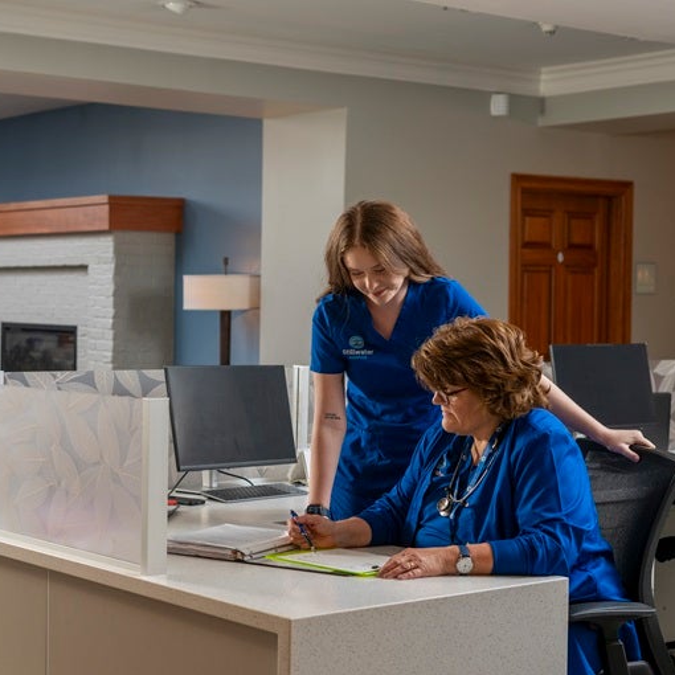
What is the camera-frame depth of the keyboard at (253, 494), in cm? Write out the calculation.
Edge pixels: (204, 496), (300, 488)
Actual size across the view ≈ 28.6 cm
Size in pixels = √((300 - 204)² + (496 - 488)²) = 96 px
Focal length ≈ 1420 px
Distance from the camera = focal length × actual size / size in pixels = 1420 × 28.6 / 96 = 423.0 cm
